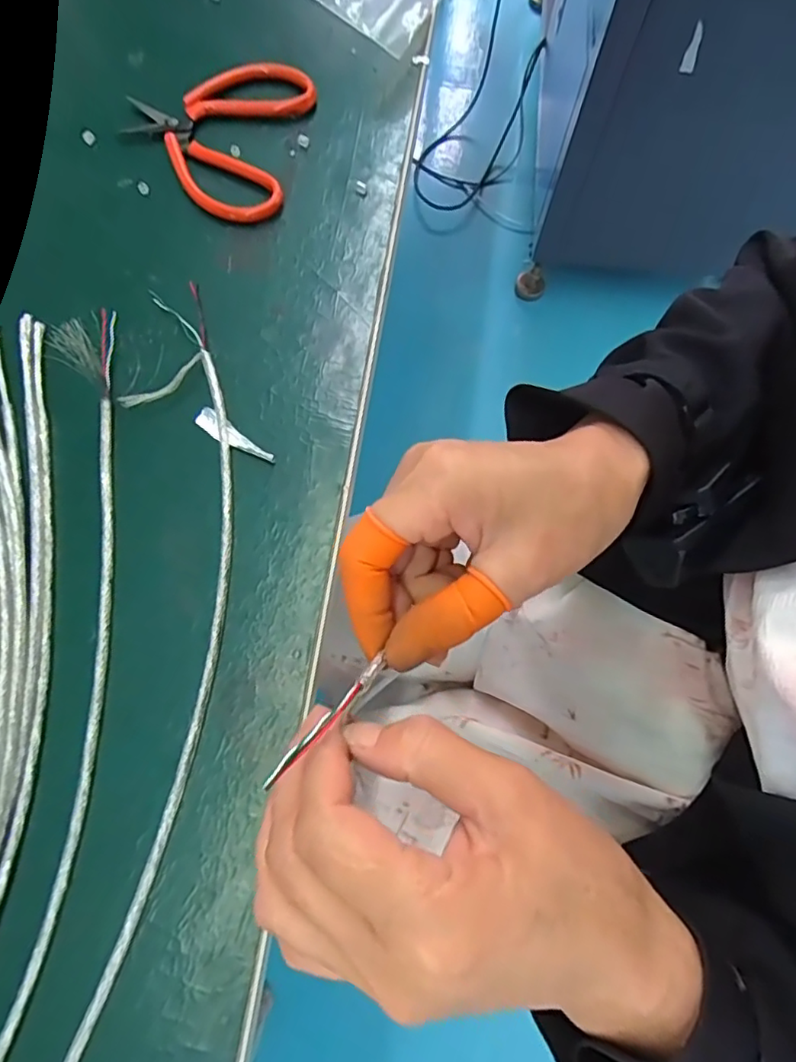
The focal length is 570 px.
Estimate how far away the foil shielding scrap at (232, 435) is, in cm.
28.1
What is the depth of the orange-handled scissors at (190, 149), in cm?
32.7
